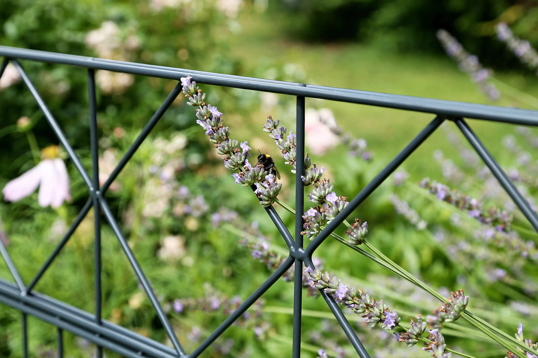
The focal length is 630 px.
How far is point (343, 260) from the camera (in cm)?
56.2
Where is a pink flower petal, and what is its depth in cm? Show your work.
Position in the image: (54, 183)
Opposite edges: (52, 208), (56, 158)
Span in the image = sqrt((56 - 52)^2 + (208 - 158)^2) = 50 px
Actual span ≈ 3.2 cm
Distance from the camera = focal length * actual span / span in the image = 630 * 3.2 / 50 = 40.3 cm
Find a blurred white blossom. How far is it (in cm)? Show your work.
Position in the image: (318, 133)
Opposite edges: (307, 109), (326, 151)
Span in the image = sqrt((326 - 307)^2 + (151 - 109)^2) = 46 px
Actual span ≈ 5.1 cm
Distance from the camera = focal length * actual span / span in the image = 630 * 5.1 / 46 = 69.8 cm
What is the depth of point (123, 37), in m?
0.688
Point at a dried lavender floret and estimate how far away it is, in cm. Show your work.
Position in the image: (455, 306)
Opposite edges: (445, 320), (463, 292)
Span in the image = sqrt((463 - 445)^2 + (320 - 292)^2) = 33 px
Actual span ≈ 1.3 cm
Distance from the camera = focal length * actual span / span in the image = 630 * 1.3 / 33 = 24.8 cm
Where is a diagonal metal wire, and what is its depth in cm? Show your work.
Position in the image: (375, 183)
Opposite edges: (306, 253), (442, 116)
Span in the image = sqrt((442 - 306)^2 + (253 - 116)^2) = 193 px
Actual span ≈ 7.3 cm
Distance from the camera = focal length * actual span / span in the image = 630 * 7.3 / 193 = 23.8 cm
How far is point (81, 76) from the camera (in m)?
0.703
